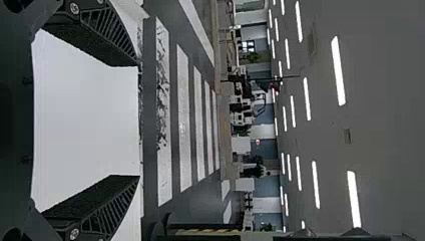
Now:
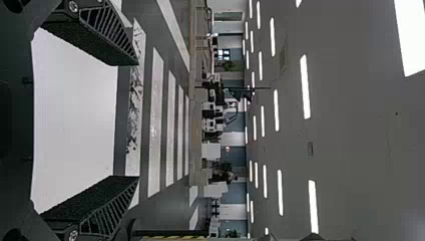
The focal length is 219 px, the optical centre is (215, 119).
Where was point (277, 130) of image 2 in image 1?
[309, 119]
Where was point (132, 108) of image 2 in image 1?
[160, 106]
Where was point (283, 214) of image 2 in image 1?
[320, 207]
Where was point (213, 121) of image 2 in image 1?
[240, 114]
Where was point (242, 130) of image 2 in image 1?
[271, 121]
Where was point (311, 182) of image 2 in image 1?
[350, 173]
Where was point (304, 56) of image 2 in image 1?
[335, 38]
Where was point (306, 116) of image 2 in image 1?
[341, 103]
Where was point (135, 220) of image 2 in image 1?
[170, 214]
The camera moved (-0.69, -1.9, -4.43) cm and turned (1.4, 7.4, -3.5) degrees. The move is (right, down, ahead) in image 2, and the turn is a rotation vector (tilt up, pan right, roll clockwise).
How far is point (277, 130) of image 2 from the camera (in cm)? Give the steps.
In image 1: (309, 119)
Lens distortion: small
Without the rotation = (309, 119) rotated by (-1.4, -7.4, 3.5) degrees = (277, 129)
Shift in y = 129 − 130 = -1 px, too small to triangulate
Depth ≈ 662.1 cm
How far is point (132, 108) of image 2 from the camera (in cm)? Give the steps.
In image 1: (160, 106)
Lens distortion: small
Without the rotation = (160, 106) rotated by (-1.4, -7.4, 3.5) degrees = (130, 107)
Shift in x = 130 − 132 = -2 px, too small to triangulate
Depth ≈ 258.3 cm
